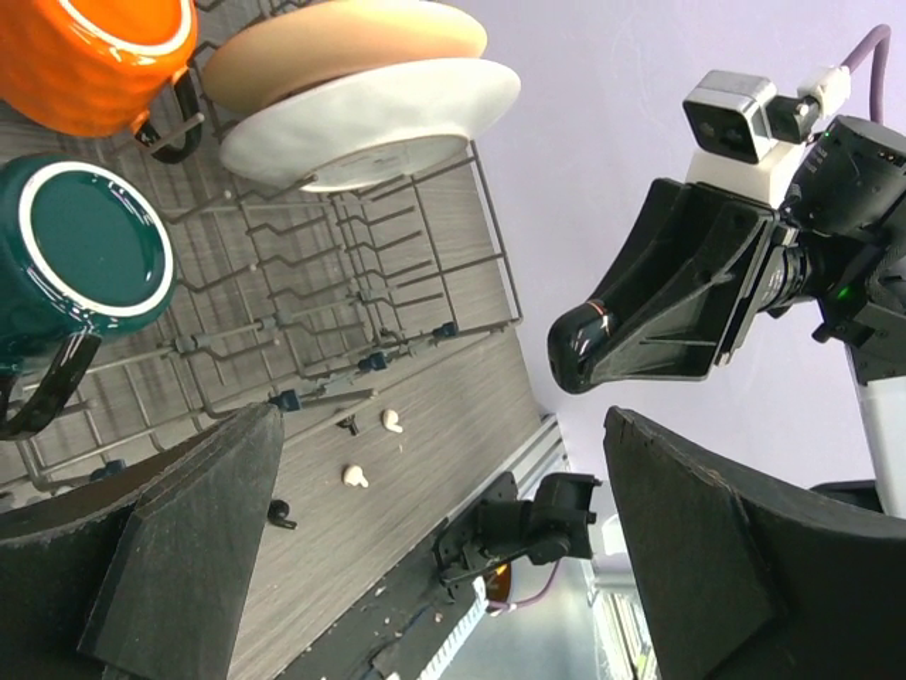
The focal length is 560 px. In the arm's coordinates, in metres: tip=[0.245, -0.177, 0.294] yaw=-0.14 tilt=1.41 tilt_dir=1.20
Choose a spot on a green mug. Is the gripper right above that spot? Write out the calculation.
Green mug: pixel (87, 251)
Where the gripper would land: (11, 498)
Offset right in the image ≈ -0.040 m (as if seen from straight overhead; perspective puts the point's pixel right of the landing spot)
Offset up in the image ≈ 0.086 m
Image right, in the arm's axes = (cos(yaw), sin(yaw)) = (cos(-0.14), sin(-0.14)) = (0.990, -0.140)
Image up, in the arm's axes = (-sin(yaw), cos(yaw)) = (0.140, 0.990)
Move = offset right × image right + offset up × image up = -0.040 × (0.990, -0.140) + 0.086 × (0.140, 0.990) = (-0.028, 0.091) m
Goal = tip + move = (0.245, -0.177) + (-0.028, 0.091) = (0.217, -0.086) m
Length of the move = √((-0.028)² + 0.091²) = 0.095 m
Lined up (within 0.02 m)? 0.095 ≥ 0.02, so no
